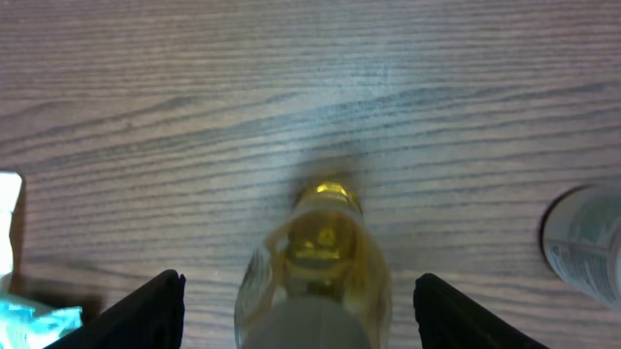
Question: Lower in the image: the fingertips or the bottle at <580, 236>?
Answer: the fingertips

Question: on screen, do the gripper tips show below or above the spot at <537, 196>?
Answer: below

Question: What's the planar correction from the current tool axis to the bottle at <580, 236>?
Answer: right by 5.7 inches, down by 1.1 inches

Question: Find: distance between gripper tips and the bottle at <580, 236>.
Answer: 6.4 inches

